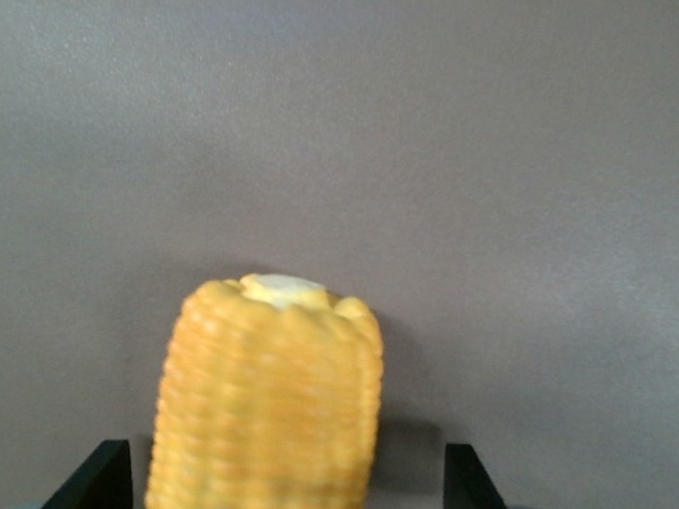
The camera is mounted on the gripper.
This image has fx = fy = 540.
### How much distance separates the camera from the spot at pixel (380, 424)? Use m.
The spot at pixel (380, 424) sits about 0.150 meters away.

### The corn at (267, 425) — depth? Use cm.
Depth: 11.4 centimeters.

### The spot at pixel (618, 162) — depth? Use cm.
14.4 centimeters, roughly.

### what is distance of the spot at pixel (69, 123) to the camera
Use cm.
Roughly 14.6 centimeters.

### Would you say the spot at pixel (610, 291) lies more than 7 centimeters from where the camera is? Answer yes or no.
yes

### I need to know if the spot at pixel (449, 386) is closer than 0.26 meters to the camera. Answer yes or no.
yes

